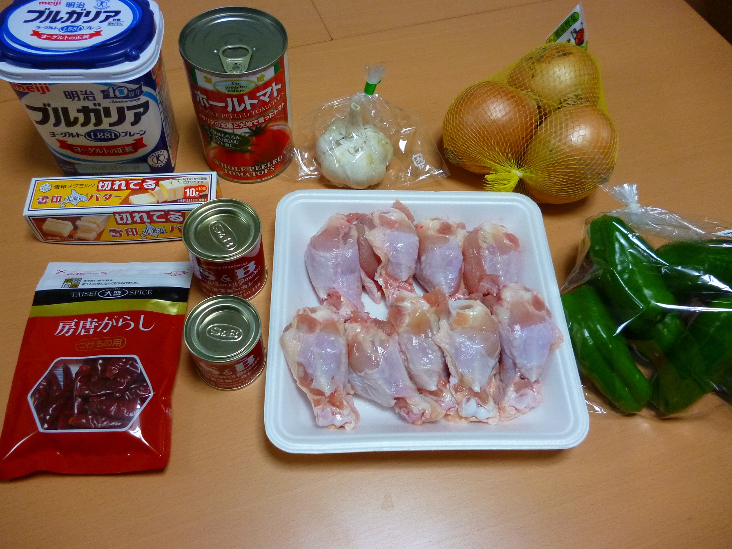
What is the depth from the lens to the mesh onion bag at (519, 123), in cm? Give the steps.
Opposite edges: (442, 129), (615, 129)
Real span across the view ≈ 14.8 cm
Span in pixels = 615 − 442 = 173 px
Focal length ≈ 590 px
Distance = focal length × real span ÷ span in pixels = 590 × 14.8 ÷ 173 = 50.5 cm
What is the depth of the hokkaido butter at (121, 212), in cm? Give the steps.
Opposite edges: (25, 202), (220, 196)
Real span across the view ≈ 15.0 cm
Span in pixels = √((220 − 25)² + (202 − 196)²) = 195 px
Distance = focal length × real span ÷ span in pixels = 590 × 15.0 ÷ 195 = 45.4 cm
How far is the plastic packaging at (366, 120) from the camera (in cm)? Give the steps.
Opposite edges: (287, 170), (448, 170)
Real span across the view ≈ 13.0 cm
Span in pixels = 448 − 287 = 161 px
Distance = focal length × real span ÷ span in pixels = 590 × 13.0 ÷ 161 = 47.6 cm
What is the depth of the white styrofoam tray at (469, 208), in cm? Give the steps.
Opposite edges: (265, 370), (578, 370)
Real span across the view ≈ 22.3 cm
Span in pixels = 578 − 265 = 313 px
Distance = focal length × real span ÷ span in pixels = 590 × 22.3 ÷ 313 = 42.0 cm
